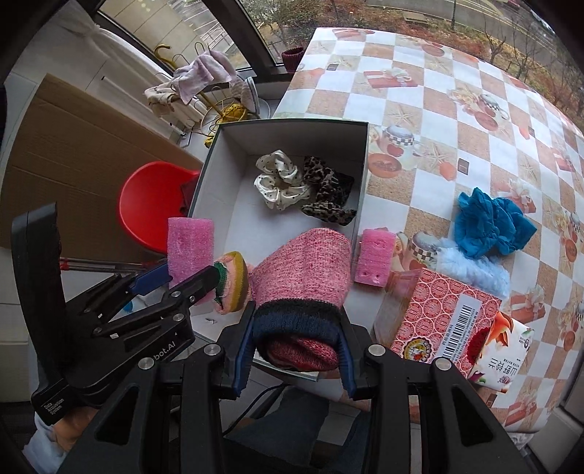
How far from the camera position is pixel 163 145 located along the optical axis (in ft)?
2.37

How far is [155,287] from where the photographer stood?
17.5 centimetres

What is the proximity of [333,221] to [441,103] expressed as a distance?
1.035ft

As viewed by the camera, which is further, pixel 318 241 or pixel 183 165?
pixel 183 165

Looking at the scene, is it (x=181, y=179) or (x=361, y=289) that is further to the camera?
(x=181, y=179)

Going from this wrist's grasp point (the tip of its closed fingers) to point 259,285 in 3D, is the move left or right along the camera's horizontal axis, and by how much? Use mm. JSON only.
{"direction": "left", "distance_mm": 19}

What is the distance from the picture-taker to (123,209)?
513mm

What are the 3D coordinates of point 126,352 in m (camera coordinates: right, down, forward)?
(-0.087, 0.054, 0.084)

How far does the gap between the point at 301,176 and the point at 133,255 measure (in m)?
0.94

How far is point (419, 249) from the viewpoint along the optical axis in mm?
273

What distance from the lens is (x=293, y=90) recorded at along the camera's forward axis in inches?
14.21

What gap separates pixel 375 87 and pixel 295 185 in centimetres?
25.0

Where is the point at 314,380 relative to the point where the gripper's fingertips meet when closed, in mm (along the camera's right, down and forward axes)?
(19, 95, 69)

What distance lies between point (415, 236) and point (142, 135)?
0.90m

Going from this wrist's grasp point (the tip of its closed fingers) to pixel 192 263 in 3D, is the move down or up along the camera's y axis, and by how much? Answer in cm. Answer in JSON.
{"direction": "up", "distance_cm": 2.5}

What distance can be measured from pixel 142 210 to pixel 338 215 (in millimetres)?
615

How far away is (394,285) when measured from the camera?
23.7 cm

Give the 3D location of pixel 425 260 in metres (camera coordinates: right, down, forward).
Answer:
(0.178, 0.016, 0.269)

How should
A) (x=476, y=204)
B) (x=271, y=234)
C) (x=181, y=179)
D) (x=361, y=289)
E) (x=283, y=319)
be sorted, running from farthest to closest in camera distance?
(x=181, y=179) → (x=271, y=234) → (x=361, y=289) → (x=476, y=204) → (x=283, y=319)

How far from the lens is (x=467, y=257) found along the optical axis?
225 mm

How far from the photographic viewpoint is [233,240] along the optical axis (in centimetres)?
35.4

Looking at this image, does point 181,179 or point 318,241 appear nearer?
point 318,241

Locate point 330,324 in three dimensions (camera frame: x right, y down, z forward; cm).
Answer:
(1.4, 3.0, 8.6)

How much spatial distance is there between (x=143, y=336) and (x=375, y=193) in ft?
1.02

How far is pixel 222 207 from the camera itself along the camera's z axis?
331 mm

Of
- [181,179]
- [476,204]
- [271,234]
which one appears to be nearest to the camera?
[476,204]

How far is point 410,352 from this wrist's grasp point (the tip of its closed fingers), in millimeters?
89
